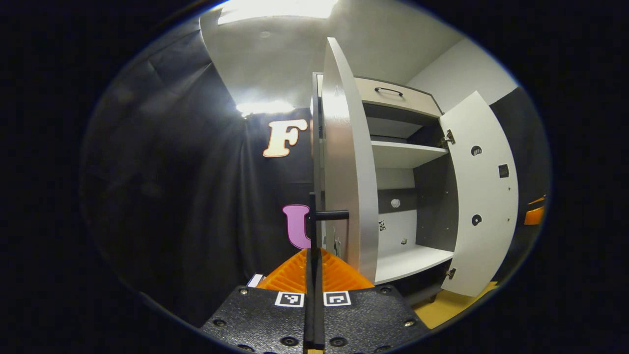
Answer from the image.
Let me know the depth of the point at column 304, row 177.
86.4 centimeters

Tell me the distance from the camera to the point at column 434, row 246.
47.3 centimeters

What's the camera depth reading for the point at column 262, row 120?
95.4 centimeters

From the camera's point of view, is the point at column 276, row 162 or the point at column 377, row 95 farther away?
the point at column 276, row 162

